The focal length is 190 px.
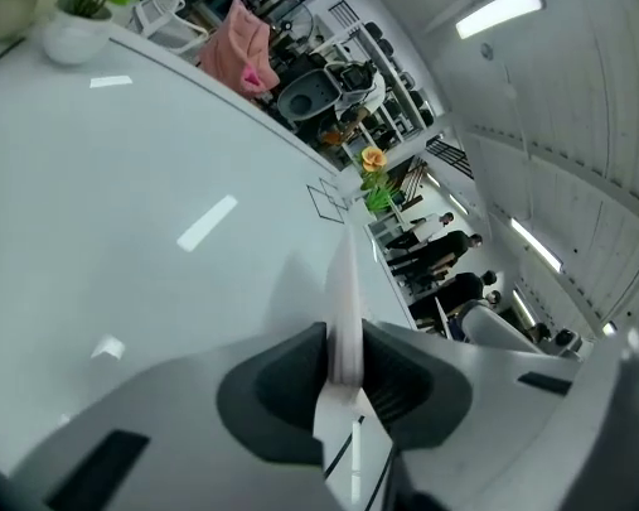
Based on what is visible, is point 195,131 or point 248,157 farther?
point 248,157

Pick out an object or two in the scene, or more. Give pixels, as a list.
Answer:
- slab (343, 324)

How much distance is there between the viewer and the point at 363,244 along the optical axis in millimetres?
427

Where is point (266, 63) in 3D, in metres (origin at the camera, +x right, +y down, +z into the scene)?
(-0.537, -1.748, 1.227)

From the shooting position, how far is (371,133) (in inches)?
98.24

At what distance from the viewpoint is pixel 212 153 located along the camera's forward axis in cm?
15.9

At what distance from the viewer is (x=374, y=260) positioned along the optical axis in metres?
0.442

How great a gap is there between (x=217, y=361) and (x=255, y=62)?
2.126m

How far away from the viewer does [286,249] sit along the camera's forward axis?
0.198 m

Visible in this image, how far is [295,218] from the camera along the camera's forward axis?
23.8 centimetres

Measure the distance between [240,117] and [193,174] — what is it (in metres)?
0.159

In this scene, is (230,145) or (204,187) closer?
(204,187)

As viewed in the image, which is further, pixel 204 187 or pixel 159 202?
pixel 204 187

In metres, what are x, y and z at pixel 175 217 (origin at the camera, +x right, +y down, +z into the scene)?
(-0.097, -0.023, 0.111)

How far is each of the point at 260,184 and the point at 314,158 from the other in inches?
10.59

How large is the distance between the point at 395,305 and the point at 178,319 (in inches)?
16.27

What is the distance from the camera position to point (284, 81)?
5.748 ft

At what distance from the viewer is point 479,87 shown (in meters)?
1.507
